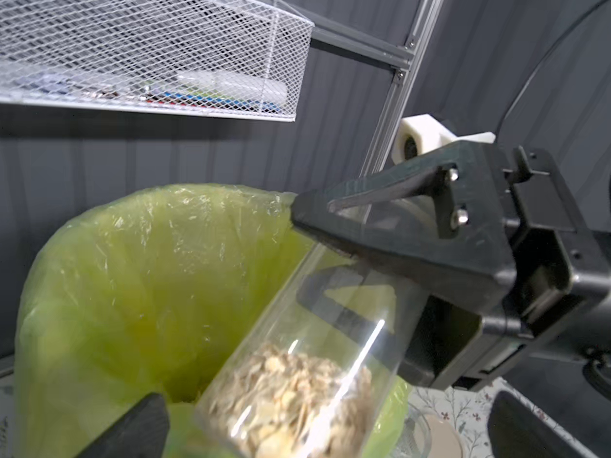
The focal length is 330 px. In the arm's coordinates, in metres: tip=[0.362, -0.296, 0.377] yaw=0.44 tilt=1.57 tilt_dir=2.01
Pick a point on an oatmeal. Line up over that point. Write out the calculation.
Oatmeal: at (294, 411)
Going straight down, the gripper lands at: (326, 408)
Error right in the image ≈ -0.009 m
Error up in the image ≈ -0.003 m
Image right, in the arm's axes = (cos(yaw), sin(yaw)) = (cos(0.44), sin(0.44)) = (0.905, 0.426)
Image up, in the arm's axes = (-sin(yaw), cos(yaw)) = (-0.426, 0.905)
Move = error right · image right + error up · image up = -0.009 · (0.905, 0.426) + (-0.003) · (-0.426, 0.905) = (-0.007, -0.007) m
Target = tip + move = (0.362, -0.296) + (-0.007, -0.007) = (0.355, -0.303) m
Length of the move = √((-0.007)² + (-0.007)²) = 0.010 m
Lined up already (within 0.02 m)? 0.010 < 0.02, so yes
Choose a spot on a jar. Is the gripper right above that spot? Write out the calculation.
Jar: at (304, 342)
Going straight down, the gripper lands at: (326, 408)
Error right in the image ≈ -0.010 m
Error up in the image ≈ 0.014 m
Image right, in the arm's axes = (cos(yaw), sin(yaw)) = (cos(0.44), sin(0.44)) = (0.905, 0.426)
Image up, in the arm's axes = (-sin(yaw), cos(yaw)) = (-0.426, 0.905)
Move = error right · image right + error up · image up = -0.010 · (0.905, 0.426) + 0.014 · (-0.426, 0.905) = (-0.015, 0.008) m
Target = tip + move = (0.362, -0.296) + (-0.015, 0.008) = (0.347, -0.288) m
Length of the move = √((-0.015)² + 0.008²) = 0.017 m
Lined up (within 0.02 m)? 0.017 < 0.02, so yes
